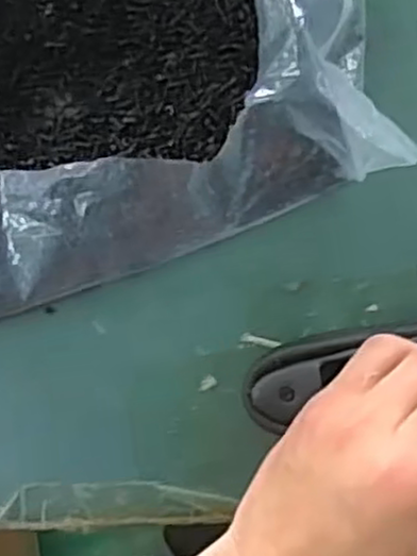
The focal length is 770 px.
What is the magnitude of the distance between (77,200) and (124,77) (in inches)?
2.81

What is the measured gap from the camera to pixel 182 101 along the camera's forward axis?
1.239 ft

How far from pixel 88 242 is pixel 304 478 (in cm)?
16.0

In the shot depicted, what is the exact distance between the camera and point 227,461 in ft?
1.255

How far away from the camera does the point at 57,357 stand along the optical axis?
1.316 feet

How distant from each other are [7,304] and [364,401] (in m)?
0.193

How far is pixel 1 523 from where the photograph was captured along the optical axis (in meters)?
0.394

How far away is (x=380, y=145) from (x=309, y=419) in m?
0.124

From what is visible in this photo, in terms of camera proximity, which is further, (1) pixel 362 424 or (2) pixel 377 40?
(2) pixel 377 40

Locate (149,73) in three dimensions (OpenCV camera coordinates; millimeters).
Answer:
(-30, -102, 387)

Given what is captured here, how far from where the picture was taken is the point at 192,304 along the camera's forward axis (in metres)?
0.395

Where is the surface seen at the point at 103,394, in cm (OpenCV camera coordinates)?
(-5.4, 6.0, 39.7)

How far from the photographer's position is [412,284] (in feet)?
1.243

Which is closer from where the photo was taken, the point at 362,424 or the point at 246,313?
the point at 362,424

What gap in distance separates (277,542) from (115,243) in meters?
0.164

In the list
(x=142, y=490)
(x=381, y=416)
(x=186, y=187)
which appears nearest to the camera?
(x=381, y=416)

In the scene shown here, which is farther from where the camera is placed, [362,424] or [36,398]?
[36,398]

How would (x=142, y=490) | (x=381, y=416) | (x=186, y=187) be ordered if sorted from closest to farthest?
(x=381, y=416) < (x=186, y=187) < (x=142, y=490)

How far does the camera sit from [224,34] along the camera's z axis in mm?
373

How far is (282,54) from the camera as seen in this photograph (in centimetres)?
34.1

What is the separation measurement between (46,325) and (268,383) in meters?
0.128

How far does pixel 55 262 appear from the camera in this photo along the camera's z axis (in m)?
0.387

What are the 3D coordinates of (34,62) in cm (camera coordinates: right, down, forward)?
(-9.1, -11.2, 40.3)
